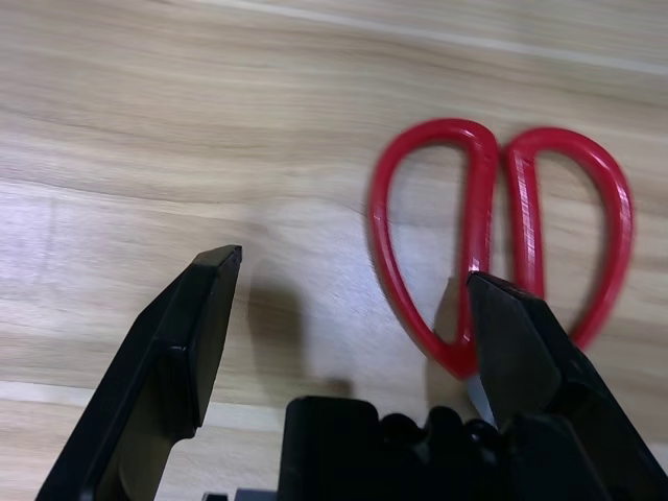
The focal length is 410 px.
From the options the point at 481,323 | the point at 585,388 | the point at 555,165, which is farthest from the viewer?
the point at 555,165

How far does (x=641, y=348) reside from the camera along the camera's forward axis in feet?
0.42

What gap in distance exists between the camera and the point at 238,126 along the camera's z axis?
0.458 ft

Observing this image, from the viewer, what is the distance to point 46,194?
13.5 centimetres

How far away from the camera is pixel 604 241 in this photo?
0.13 metres

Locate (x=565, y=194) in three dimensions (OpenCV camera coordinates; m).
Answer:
(0.081, -0.021, 0.137)

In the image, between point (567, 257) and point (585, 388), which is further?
point (567, 257)

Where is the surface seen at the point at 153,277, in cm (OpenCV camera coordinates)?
(-5.6, 0.7, 13.1)

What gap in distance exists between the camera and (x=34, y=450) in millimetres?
123

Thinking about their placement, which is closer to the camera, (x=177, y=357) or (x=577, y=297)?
(x=177, y=357)

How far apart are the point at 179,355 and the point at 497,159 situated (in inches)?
4.49

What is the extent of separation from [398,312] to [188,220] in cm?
7.4

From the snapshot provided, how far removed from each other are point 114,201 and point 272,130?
0.189ft

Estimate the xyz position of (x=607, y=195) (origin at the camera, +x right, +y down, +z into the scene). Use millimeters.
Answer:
(94, -21, 135)

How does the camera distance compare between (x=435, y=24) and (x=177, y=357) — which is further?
(x=435, y=24)

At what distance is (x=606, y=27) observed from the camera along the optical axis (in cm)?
14.8

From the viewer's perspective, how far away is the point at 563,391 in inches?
2.92

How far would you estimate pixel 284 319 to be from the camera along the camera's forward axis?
0.425 feet

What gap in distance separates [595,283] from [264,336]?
0.11 m

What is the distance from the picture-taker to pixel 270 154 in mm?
138

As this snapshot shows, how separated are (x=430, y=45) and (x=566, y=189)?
2.75 inches

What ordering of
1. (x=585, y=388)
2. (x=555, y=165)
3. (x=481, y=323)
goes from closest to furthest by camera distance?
(x=585, y=388)
(x=481, y=323)
(x=555, y=165)

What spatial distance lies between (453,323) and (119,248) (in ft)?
0.36
